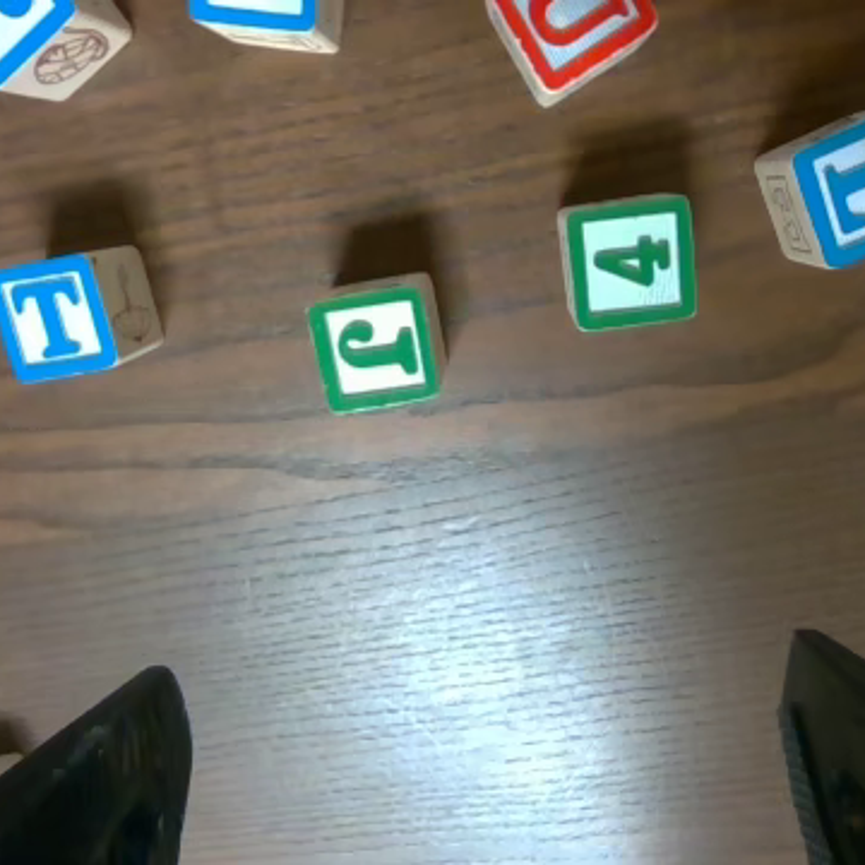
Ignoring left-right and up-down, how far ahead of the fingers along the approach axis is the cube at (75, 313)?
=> around 12.3 centimeters
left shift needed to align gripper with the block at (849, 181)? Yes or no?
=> no
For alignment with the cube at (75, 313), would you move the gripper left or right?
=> left
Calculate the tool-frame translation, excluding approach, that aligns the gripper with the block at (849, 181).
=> right by 9.0 centimeters, up by 4.9 centimeters
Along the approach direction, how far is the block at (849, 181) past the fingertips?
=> around 11.9 centimeters
